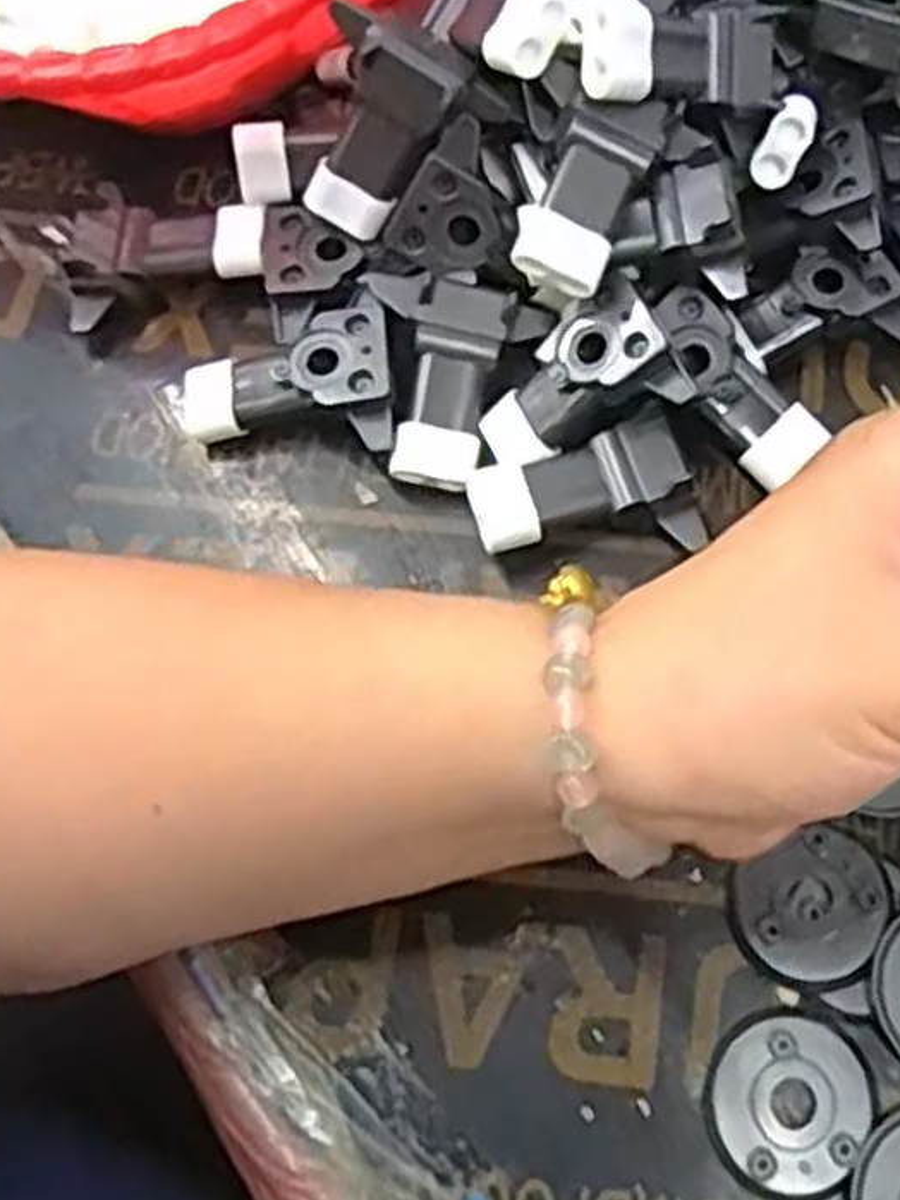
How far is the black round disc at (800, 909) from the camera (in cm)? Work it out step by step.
Endpoints: (727, 909), (892, 909)
True span ≈ 4.3 cm
Apparent span = 892 - 727 = 165 px
Focal length ≈ 1230 px
Depth = focal length * true span / apparent span = 1230 * 4.3 / 165 = 32.1 cm
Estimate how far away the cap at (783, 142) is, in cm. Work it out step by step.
Endpoints: (811, 98), (760, 189)
True span ≈ 3.2 cm
Apparent span = sqrt((811 - 760)^2 + (189 - 98)^2) = 104 px
Depth = focal length * true span / apparent span = 1230 * 3.2 / 104 = 37.8 cm
